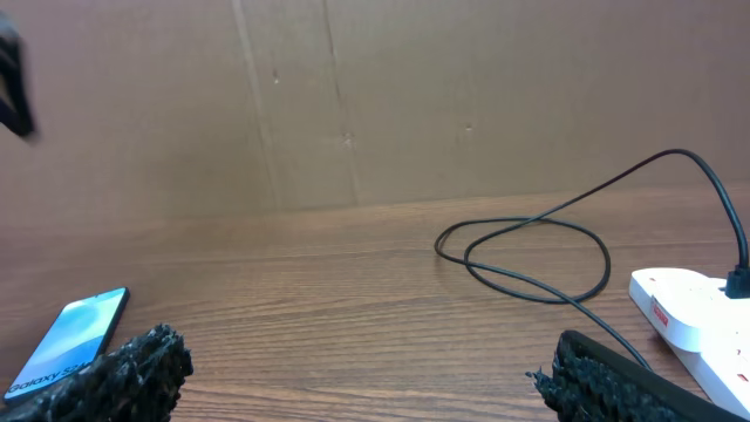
Question: How far ahead of the fingertips is the black plug at (738, 279), measured along the gripper's pointing direction?
Answer: About 6.1 in

Question: How should I move, left or right, to get my gripper in line with the black plug at (738, 279)?
Answer: Right

